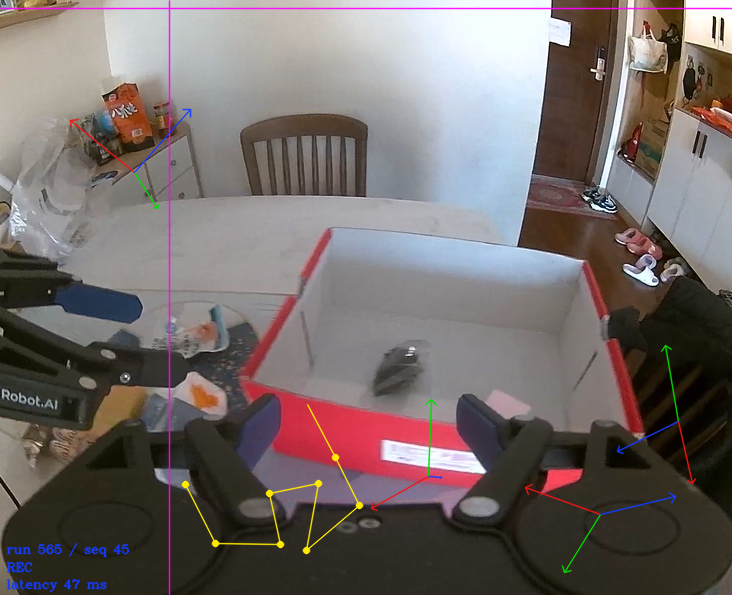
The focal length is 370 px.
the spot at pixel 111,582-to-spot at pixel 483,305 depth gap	383 mm
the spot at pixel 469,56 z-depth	1009 mm
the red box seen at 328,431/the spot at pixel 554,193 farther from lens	the spot at pixel 554,193
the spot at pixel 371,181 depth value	1360 mm
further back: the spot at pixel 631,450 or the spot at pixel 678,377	the spot at pixel 678,377
